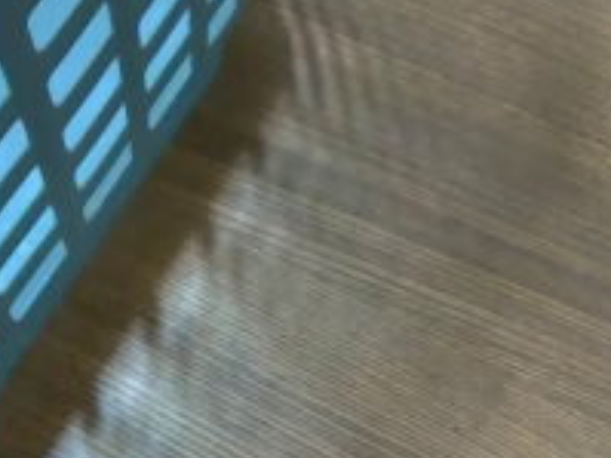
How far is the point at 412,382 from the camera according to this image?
0.34 meters

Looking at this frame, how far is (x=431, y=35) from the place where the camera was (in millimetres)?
403

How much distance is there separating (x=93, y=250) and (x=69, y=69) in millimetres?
95

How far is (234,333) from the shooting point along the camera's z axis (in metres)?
0.35

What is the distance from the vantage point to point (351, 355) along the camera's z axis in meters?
0.34

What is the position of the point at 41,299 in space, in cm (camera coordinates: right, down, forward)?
(-7.7, 2.2, 31.2)

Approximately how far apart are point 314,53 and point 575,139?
0.11 meters

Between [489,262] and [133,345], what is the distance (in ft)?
0.42

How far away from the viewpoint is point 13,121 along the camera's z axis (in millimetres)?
239

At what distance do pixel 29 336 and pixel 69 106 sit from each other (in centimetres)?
8.8

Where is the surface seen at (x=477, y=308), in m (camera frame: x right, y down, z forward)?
(0.062, 0.028, 0.349)

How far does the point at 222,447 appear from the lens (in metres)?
0.33

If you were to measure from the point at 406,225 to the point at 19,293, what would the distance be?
0.14m

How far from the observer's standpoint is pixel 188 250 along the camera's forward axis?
0.36 metres

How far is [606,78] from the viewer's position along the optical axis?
15.47 inches

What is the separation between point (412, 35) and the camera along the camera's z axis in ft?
1.32

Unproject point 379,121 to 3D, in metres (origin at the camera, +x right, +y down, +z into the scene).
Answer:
(0.029, -0.040, 0.385)
